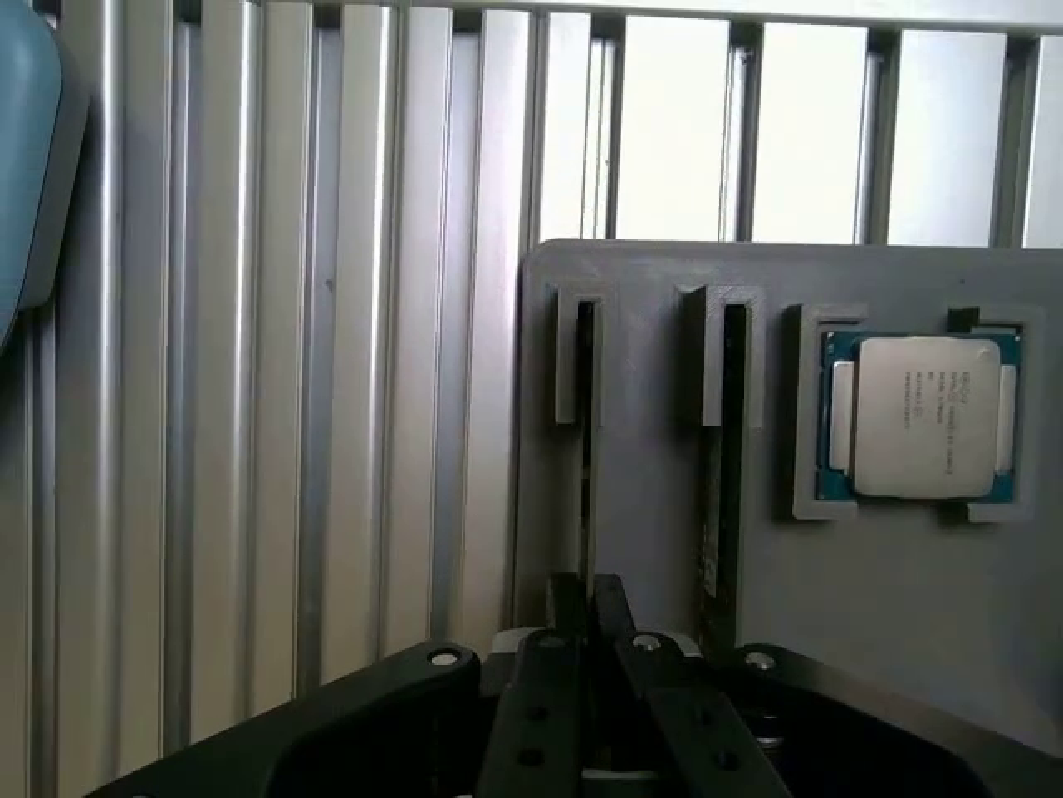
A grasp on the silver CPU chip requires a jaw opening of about 1.5 inches.
